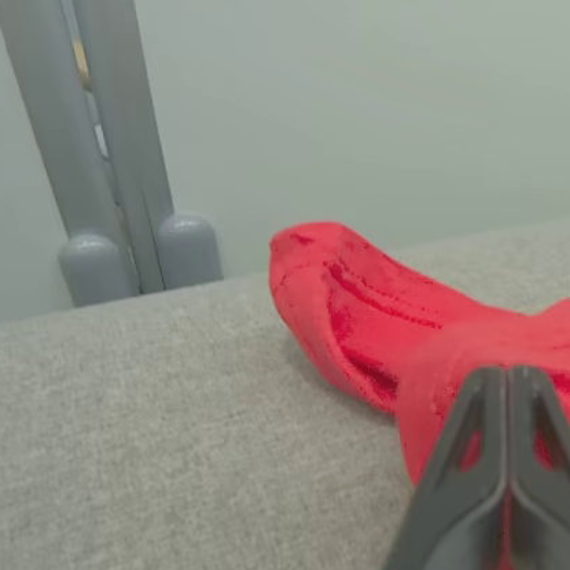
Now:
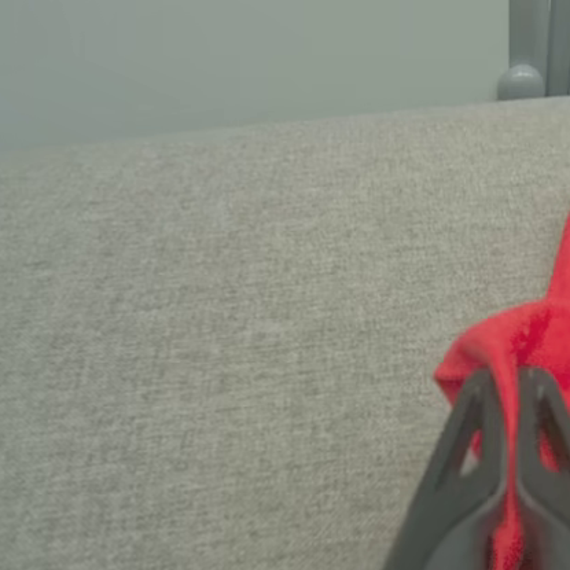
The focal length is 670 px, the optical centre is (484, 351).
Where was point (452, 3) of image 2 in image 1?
out of view
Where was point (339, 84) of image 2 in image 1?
out of view
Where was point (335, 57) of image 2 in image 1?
out of view
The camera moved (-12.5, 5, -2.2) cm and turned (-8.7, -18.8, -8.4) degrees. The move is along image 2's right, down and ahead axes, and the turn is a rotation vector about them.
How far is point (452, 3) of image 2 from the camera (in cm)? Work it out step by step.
Match in image 1: out of view, so can't triangulate
Estimated depth ≈ 50.0 cm
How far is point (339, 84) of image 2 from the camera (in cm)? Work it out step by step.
Match in image 1: out of view, so can't triangulate
Estimated depth ≈ 52.9 cm
